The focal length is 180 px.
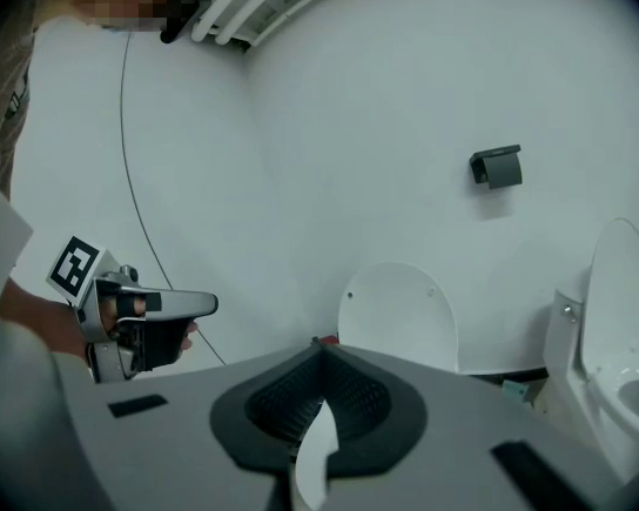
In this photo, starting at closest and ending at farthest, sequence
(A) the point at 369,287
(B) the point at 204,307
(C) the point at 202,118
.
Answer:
(B) the point at 204,307
(A) the point at 369,287
(C) the point at 202,118

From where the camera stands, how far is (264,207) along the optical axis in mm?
1026

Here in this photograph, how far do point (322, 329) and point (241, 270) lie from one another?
0.649 m

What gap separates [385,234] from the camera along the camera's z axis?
30.23 inches

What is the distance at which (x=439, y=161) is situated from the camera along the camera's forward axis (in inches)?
22.50

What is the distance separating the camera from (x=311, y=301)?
111.8 cm

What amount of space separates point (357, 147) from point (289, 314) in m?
0.996

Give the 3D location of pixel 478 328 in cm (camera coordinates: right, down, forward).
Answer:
(71.4, 32.4, 59.5)

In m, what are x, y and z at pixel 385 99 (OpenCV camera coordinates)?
(0.293, -0.696, 0.607)

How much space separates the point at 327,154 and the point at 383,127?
0.304 meters

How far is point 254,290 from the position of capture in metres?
0.884

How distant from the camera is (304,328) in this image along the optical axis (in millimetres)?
1142

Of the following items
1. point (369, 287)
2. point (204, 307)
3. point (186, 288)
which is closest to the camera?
point (204, 307)

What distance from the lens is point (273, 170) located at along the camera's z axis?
105.8 cm

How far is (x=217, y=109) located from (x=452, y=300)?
1614 mm

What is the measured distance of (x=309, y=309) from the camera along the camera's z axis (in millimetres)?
1145

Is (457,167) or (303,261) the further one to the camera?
(303,261)

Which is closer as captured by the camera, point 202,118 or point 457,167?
point 457,167

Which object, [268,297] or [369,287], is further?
[268,297]

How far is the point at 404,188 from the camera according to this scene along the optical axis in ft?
2.220

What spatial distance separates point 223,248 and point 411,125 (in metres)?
1.000

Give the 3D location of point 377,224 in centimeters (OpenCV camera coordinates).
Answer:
(26.6, -14.1, 78.0)

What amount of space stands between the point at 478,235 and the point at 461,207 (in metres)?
0.131
